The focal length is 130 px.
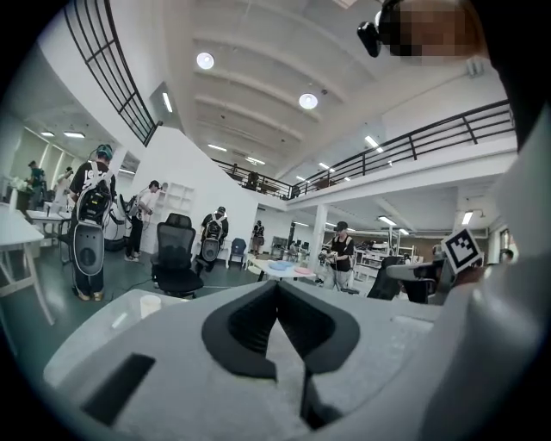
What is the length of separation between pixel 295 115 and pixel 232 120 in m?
3.026

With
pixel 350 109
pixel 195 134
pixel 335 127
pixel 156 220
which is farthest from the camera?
pixel 195 134

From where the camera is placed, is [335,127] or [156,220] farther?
[335,127]

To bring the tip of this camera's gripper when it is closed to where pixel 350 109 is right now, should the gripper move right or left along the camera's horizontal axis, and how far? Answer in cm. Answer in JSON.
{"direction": "right", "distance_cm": 266.3}

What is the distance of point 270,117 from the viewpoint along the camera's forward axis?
5173 mm

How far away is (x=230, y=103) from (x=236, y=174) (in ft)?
10.568

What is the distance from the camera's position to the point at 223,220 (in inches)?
118.76

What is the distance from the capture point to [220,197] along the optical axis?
3669 mm

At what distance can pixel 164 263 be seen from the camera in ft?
4.187

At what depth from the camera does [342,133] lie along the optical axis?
12.608 feet

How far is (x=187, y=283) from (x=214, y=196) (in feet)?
9.233

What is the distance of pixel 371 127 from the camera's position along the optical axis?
11.513ft

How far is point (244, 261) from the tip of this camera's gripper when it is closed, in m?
3.914

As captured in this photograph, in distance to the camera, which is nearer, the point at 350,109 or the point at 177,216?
the point at 177,216

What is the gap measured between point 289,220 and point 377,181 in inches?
192.65

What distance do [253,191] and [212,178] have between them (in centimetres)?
222.7

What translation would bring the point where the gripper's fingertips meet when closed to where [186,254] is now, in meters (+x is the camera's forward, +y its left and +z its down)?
(1.423, 1.218, 0.457)

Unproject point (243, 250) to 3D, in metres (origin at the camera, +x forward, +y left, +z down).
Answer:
(3.747, 0.956, 0.988)

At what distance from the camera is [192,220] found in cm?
321.8

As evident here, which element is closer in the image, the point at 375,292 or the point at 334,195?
the point at 375,292

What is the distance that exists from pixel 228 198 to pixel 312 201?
2.838 meters

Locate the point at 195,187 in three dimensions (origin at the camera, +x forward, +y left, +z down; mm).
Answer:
(3307, 2252, -848)

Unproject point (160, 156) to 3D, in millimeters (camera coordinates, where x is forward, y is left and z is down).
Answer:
(2833, 3331, -1771)

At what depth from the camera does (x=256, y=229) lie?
19.290 ft

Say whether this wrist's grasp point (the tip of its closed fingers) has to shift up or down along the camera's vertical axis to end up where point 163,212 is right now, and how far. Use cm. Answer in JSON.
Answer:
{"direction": "up", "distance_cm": 18.2}

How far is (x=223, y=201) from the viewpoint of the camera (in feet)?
12.160

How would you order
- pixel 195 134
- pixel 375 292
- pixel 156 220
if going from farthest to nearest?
pixel 195 134 → pixel 156 220 → pixel 375 292
